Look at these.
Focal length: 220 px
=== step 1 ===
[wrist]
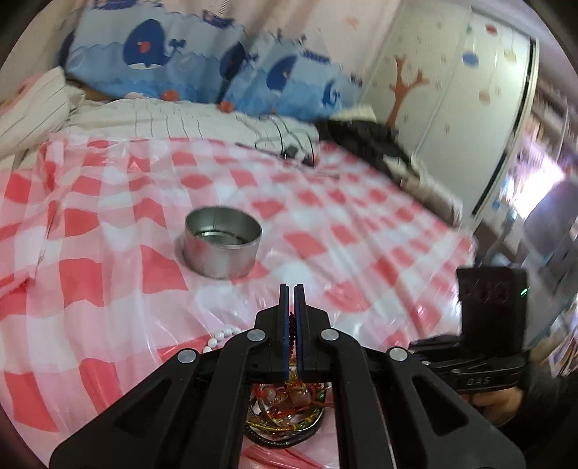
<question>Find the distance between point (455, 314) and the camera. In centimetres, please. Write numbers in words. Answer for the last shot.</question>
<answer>Thirty centimetres.</answer>
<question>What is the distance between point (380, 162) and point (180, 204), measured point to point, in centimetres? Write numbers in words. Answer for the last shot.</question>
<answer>Seventy-five centimetres.</answer>
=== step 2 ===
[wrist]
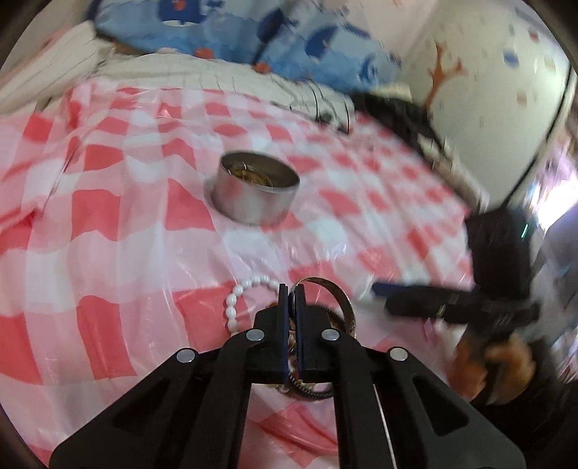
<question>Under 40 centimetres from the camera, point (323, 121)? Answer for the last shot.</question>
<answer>Nope.</answer>
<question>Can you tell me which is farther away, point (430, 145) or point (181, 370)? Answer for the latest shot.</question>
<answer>Point (430, 145).</answer>
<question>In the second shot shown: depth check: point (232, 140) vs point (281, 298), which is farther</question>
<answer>Point (232, 140).</answer>
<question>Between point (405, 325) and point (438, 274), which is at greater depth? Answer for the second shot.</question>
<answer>Point (438, 274).</answer>
